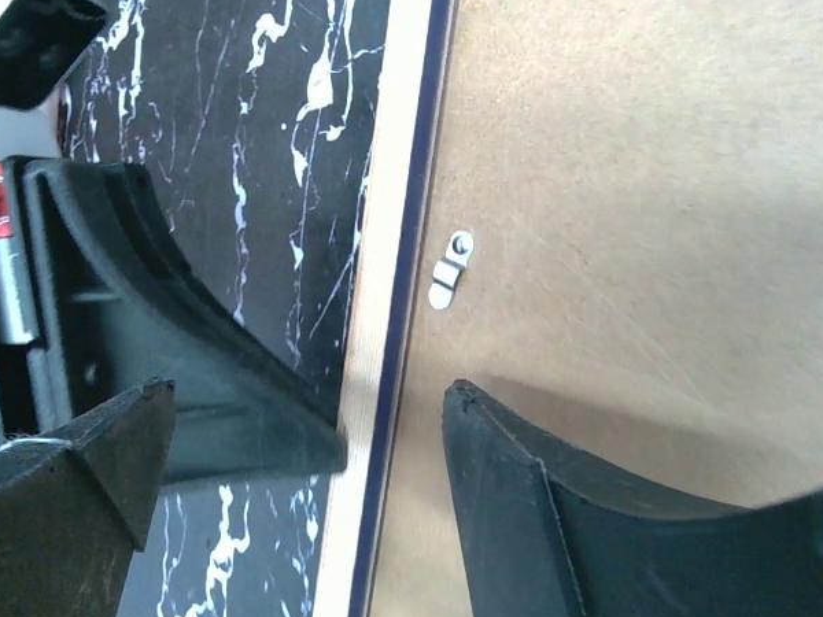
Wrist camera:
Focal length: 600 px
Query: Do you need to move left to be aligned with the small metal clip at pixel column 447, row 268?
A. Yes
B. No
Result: B. No
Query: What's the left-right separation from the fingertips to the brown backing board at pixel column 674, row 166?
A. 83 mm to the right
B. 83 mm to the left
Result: A. 83 mm to the right
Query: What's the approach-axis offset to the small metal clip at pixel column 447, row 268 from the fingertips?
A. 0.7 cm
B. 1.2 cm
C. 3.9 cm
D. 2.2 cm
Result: C. 3.9 cm
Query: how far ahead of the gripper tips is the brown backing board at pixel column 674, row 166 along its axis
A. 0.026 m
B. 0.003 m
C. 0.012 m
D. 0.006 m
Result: A. 0.026 m
